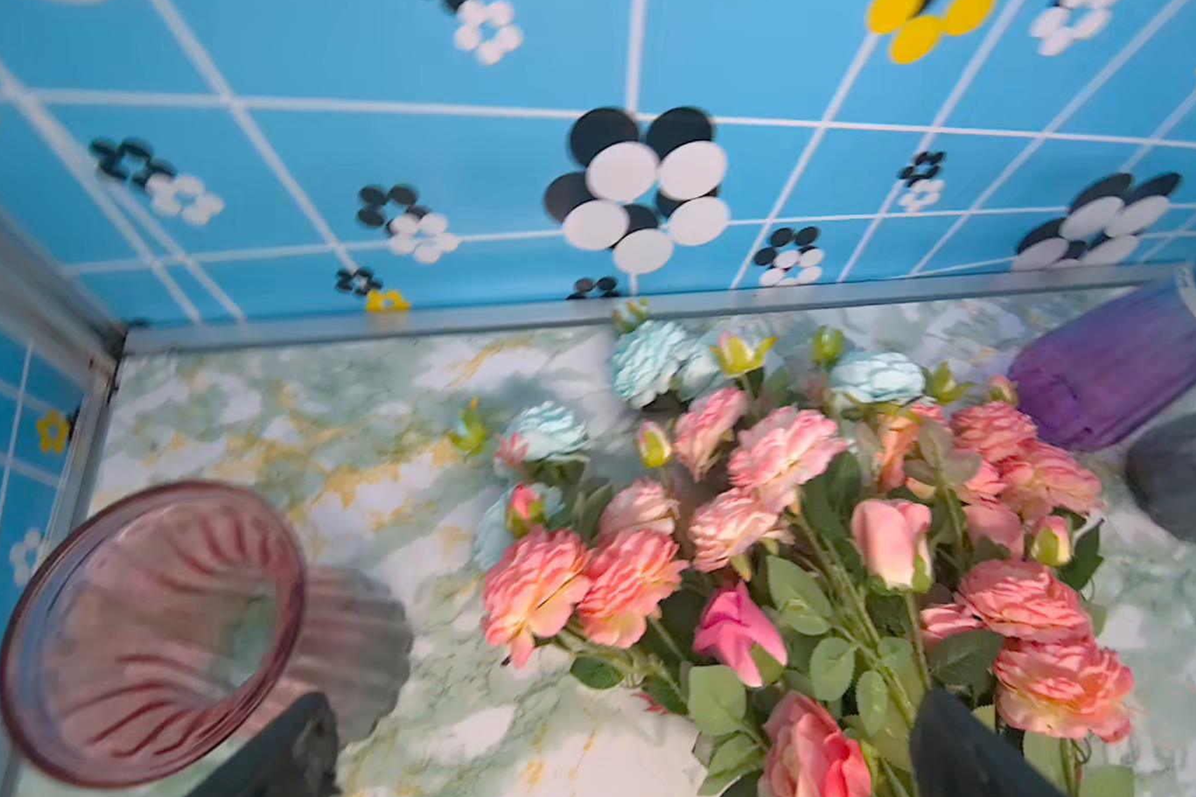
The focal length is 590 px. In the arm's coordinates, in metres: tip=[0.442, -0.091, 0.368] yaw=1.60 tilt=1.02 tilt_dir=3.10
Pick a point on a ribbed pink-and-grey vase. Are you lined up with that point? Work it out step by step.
Ribbed pink-and-grey vase: at (154, 625)
Going straight down, the gripper lands at: (560, 763)
Offset right in the picture ≈ -0.179 m
Offset up in the picture ≈ 0.045 m
Picture right, in the arm's axes = (cos(yaw), sin(yaw)) = (cos(1.60), sin(1.60)) = (-0.029, 1.000)
Picture up, in the arm's axes = (-sin(yaw), cos(yaw)) = (-1.000, -0.029)
Move = offset right * picture right + offset up * picture up = -0.179 * (-0.029, 1.000) + 0.045 * (-1.000, -0.029) = (-0.040, -0.180) m
New position = tip + move = (0.442, -0.091) + (-0.040, -0.180) = (0.402, -0.271) m
Distance to move = sqrt((-0.040)^2 + (-0.180)^2) = 0.184 m
Lined up (within 0.02 m)? 0.184 >= 0.02, so no
